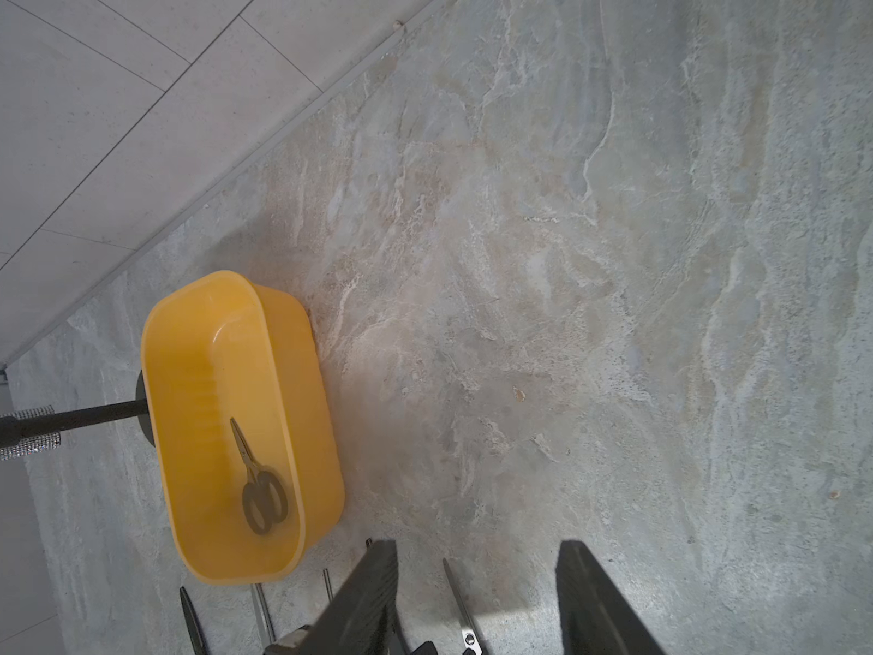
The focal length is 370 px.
how far left or right do the fingers have to go to be in line with the shallow mustard-yellow plastic storage box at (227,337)
[1] right by 27.4 centimeters
[2] left by 27.4 centimeters
Answer: [2]
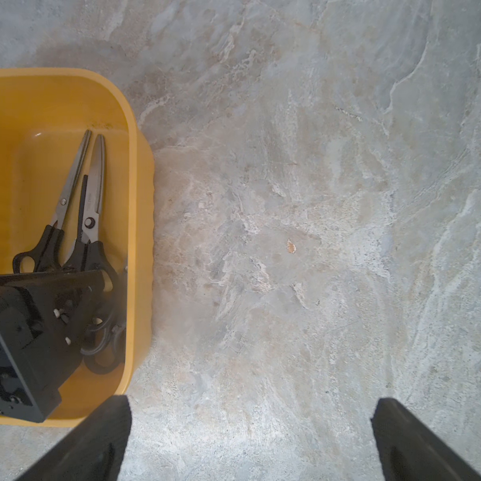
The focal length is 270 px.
how far left or right do the fingers have to go to be in line with the shallow mustard-yellow plastic storage box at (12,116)
[1] left by 21.5 centimeters
[2] right by 21.5 centimeters
Answer: [1]
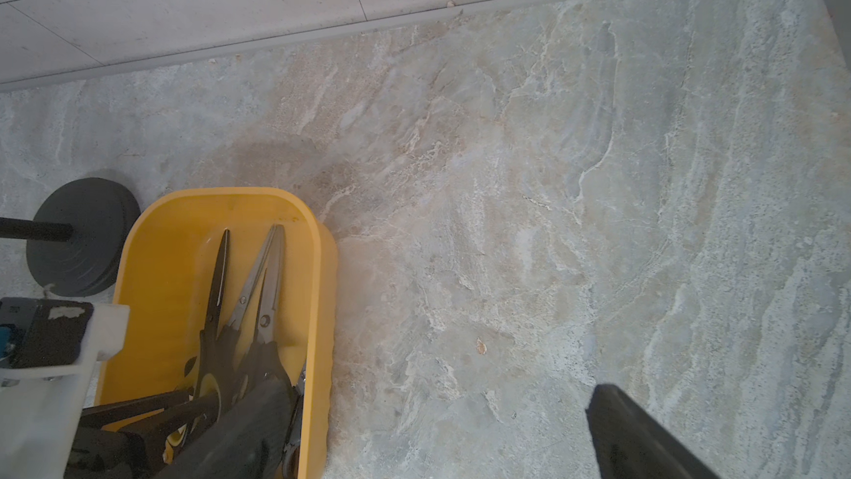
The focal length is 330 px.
how far left or right do the fingers have to go to be in line with the black round stand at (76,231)
[1] right by 36.4 centimeters
[2] left by 36.4 centimeters
Answer: [2]
